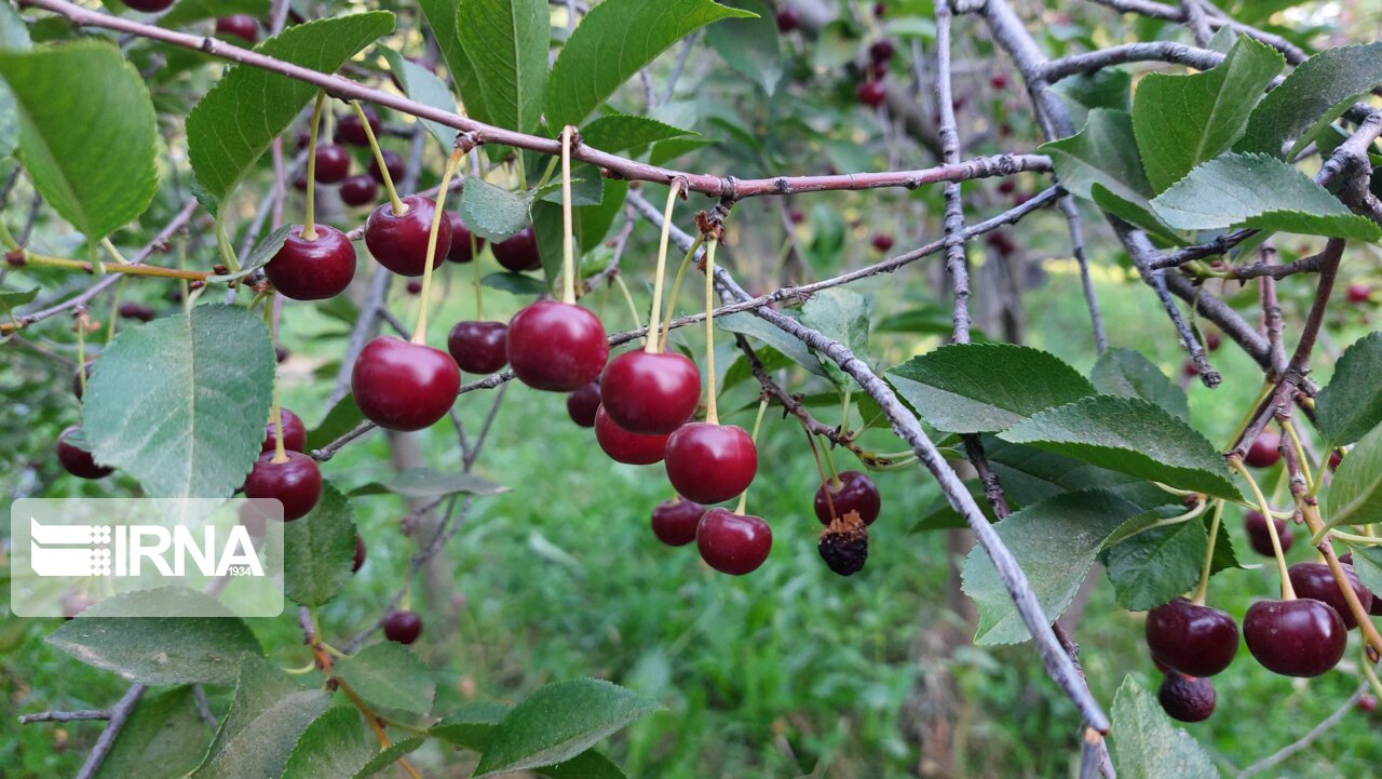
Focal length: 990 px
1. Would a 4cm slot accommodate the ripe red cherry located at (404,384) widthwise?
yes
